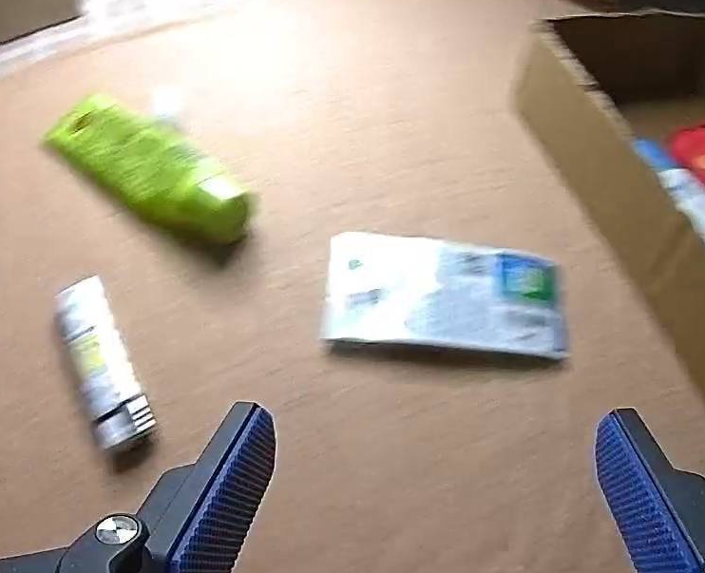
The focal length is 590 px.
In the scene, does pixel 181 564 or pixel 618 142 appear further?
pixel 618 142

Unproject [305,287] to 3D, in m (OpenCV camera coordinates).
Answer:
(-0.022, 0.001, 0.270)

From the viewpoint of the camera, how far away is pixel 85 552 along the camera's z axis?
71 millimetres

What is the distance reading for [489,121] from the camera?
0.340m

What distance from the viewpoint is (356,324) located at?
10.02 inches

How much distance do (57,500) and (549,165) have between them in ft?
1.013

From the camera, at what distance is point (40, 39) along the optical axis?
0.370 meters

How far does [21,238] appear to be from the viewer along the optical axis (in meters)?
0.274

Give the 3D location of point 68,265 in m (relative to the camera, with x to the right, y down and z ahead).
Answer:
(-0.143, -0.009, 0.269)

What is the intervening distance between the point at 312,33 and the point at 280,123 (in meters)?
0.096

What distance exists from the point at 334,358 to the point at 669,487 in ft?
0.597

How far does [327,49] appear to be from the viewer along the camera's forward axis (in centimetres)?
36.8

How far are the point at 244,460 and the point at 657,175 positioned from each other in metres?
0.227

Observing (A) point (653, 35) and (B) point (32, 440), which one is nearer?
(B) point (32, 440)

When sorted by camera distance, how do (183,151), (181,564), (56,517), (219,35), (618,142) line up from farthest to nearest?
1. (219,35)
2. (183,151)
3. (618,142)
4. (56,517)
5. (181,564)

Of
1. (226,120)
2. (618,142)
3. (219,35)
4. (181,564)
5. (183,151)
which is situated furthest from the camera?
(219,35)

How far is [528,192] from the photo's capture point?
31.0 cm

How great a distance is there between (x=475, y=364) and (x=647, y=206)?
0.114m

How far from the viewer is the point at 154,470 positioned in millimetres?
220

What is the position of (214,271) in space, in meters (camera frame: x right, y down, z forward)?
(-0.066, -0.007, 0.272)

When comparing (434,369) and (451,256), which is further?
(451,256)

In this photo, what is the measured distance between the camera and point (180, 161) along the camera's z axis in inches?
11.17

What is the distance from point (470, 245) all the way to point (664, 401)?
4.82 inches
